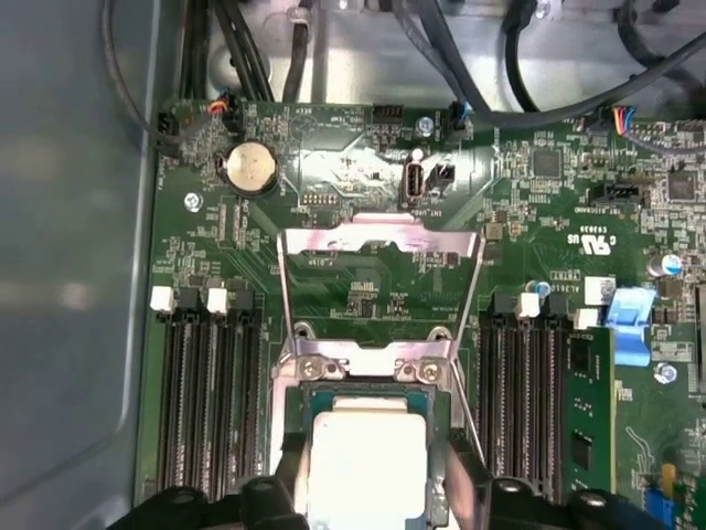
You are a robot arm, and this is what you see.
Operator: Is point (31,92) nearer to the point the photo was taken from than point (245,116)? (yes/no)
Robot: Yes
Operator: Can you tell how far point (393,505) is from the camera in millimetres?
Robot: 159 mm
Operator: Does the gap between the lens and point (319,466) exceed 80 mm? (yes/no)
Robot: Yes
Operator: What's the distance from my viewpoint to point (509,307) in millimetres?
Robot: 160 mm
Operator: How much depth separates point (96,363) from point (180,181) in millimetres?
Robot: 34 mm
